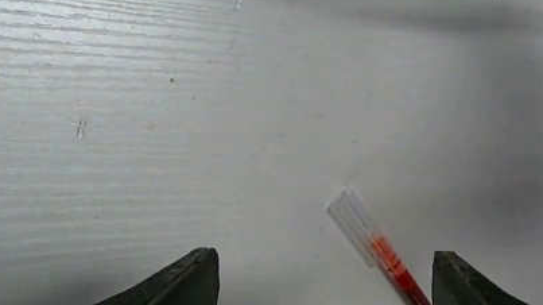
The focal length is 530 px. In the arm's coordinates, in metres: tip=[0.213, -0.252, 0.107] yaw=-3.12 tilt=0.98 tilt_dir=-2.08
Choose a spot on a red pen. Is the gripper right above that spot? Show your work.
Red pen: pixel (346, 211)
Spot straight below the gripper: (198, 226)
Error right in the picture ~ 0.075 m
Error up in the picture ~ 0.001 m
Picture right, in the arm's axes = (cos(yaw), sin(yaw)) = (cos(-3.12), sin(-3.12)) = (-1.000, -0.022)
Picture up, in the arm's axes = (-sin(yaw), cos(yaw)) = (0.022, -1.000)
Move = error right * picture right + error up * picture up = 0.075 * (-1.000, -0.022) + 0.001 * (0.022, -1.000) = (-0.075, -0.003) m
Target = tip + move = (0.213, -0.252) + (-0.075, -0.003) = (0.138, -0.255) m
Length of the move = sqrt((-0.075)**2 + (-0.003)**2) = 0.075 m
Lined up (within 0.02 m)? 0.075 >= 0.02, so no
